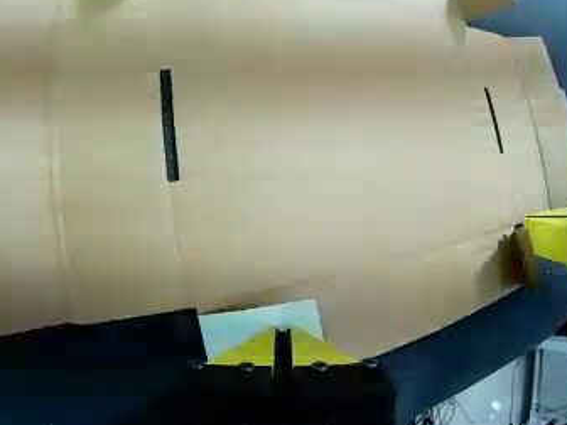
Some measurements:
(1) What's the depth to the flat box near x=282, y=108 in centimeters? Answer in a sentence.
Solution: The estimated depth of the flat box near x=282, y=108 from the camera is 14.0 cm.
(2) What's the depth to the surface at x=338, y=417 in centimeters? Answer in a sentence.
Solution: The estimated depth of the surface at x=338, y=417 from the camera is 6.8 cm.
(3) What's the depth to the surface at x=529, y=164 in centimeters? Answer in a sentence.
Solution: The estimated depth of the surface at x=529, y=164 from the camera is 20.0 cm.
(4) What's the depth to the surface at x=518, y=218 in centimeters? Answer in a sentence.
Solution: The estimated depth of the surface at x=518, y=218 from the camera is 19.1 cm.
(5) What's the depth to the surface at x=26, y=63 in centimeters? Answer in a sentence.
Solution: The estimated depth of the surface at x=26, y=63 from the camera is 10.5 cm.
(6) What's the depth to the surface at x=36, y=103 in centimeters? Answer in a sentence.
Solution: The estimated depth of the surface at x=36, y=103 from the camera is 10.7 cm.
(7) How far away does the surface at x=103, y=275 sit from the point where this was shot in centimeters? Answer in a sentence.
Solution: The surface at x=103, y=275 sits 11.3 cm from the camera.
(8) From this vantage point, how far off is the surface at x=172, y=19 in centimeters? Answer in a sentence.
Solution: Along the camera's viewing axis, the surface at x=172, y=19 is 12.6 cm out.
